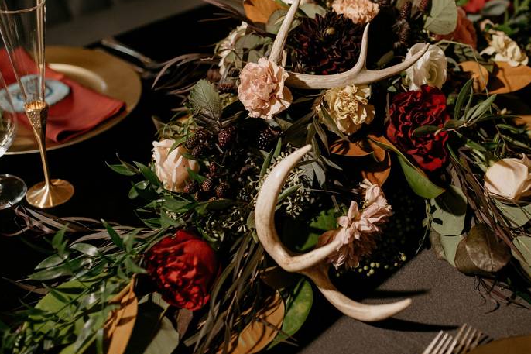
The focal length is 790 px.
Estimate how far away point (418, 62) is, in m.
0.766
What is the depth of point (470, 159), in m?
0.771
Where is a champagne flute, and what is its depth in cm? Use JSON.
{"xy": [31, 77], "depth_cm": 84.6}
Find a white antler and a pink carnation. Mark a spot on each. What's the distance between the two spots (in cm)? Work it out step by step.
White antler: at (313, 256), depth ≈ 66.0 cm
Pink carnation: at (358, 228), depth ≈ 69.8 cm
Difference across the image ≈ 4.3 cm
Depth difference = 69.8 − 66.0 = 3.8 cm
Total distance = √(difference across the image² + depth difference²) = √(4.3² + 3.8²) = 5.7 cm
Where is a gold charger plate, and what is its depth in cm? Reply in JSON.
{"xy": [94, 79], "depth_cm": 102.1}
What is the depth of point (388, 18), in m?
0.838
